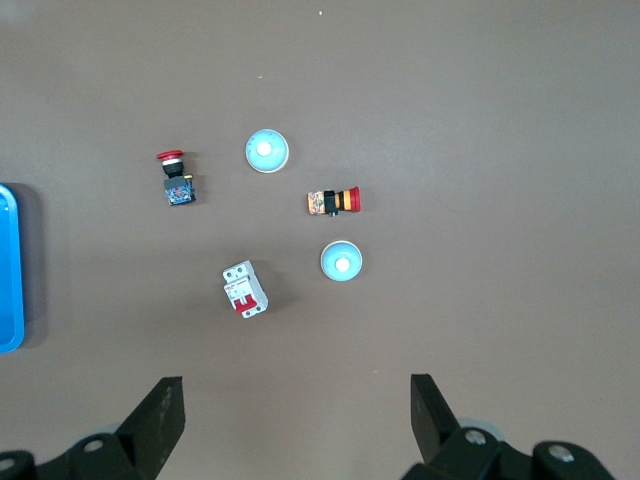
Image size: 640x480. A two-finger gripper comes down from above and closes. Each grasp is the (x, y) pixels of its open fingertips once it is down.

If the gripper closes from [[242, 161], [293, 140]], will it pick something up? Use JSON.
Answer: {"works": true}

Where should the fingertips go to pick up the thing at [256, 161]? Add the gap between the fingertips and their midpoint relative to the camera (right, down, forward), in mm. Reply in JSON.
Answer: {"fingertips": [[252, 174], [285, 130]], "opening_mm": 82, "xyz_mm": [-80, -133, 578]}

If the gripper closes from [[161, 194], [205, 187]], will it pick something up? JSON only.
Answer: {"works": true}

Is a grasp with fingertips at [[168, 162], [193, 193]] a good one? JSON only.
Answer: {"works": false, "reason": "too_narrow"}

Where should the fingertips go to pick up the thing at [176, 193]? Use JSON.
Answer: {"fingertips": [[176, 148], [187, 207]]}

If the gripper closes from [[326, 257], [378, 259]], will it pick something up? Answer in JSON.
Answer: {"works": false, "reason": "finger_hits_object"}

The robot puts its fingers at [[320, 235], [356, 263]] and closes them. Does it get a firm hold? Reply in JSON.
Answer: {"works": false, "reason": "finger_hits_object"}

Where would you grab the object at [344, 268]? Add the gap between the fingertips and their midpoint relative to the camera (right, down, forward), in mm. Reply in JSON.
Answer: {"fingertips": [[316, 267], [366, 251]], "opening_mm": 80, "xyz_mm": [29, 28, 597]}

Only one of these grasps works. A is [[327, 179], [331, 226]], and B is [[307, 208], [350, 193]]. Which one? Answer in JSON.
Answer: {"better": "A", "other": "finger_hits_object"}

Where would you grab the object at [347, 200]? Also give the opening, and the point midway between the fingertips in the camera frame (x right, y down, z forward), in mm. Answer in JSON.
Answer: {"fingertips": [[332, 183], [335, 221]], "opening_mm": 58, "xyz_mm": [18, -59, 590]}

